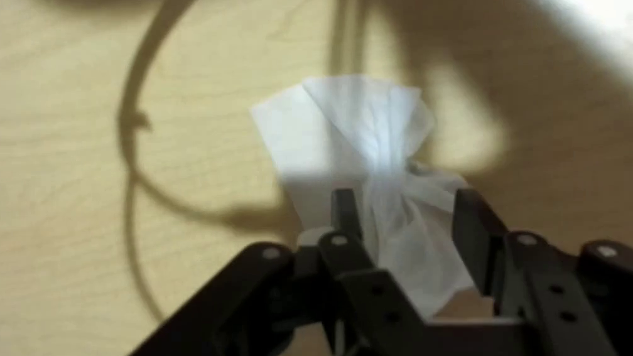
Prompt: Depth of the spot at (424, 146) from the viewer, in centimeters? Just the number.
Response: 19.0

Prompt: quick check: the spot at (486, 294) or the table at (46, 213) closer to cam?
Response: spot at (486, 294)

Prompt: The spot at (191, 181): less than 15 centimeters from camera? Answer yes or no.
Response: no

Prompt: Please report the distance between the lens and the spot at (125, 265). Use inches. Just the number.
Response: 9.8

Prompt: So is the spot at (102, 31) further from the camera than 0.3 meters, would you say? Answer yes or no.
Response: no

